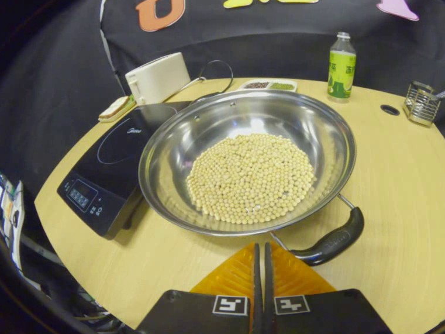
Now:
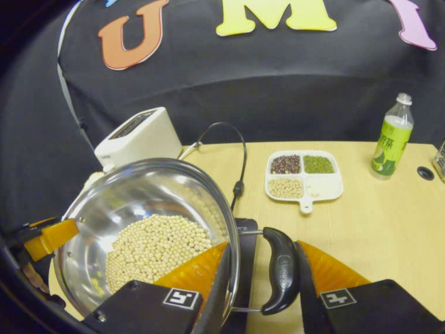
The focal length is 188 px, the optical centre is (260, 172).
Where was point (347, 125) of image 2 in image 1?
hidden
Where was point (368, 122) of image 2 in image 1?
hidden
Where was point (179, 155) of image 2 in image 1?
[185, 84]
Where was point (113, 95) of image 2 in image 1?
[144, 49]
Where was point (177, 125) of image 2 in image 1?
[189, 67]
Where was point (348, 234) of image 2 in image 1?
hidden
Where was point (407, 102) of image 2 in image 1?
[346, 36]
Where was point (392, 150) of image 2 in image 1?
[336, 72]
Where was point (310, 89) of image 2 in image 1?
[294, 43]
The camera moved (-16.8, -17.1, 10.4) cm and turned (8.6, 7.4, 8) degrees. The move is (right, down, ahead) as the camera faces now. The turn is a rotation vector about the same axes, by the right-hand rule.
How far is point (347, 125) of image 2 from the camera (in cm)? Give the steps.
Same point in image 1: hidden, so can't triangulate
Depth ~ 57.5 cm
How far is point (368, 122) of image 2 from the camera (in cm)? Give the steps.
Same point in image 1: hidden, so can't triangulate
Depth ~ 55.5 cm
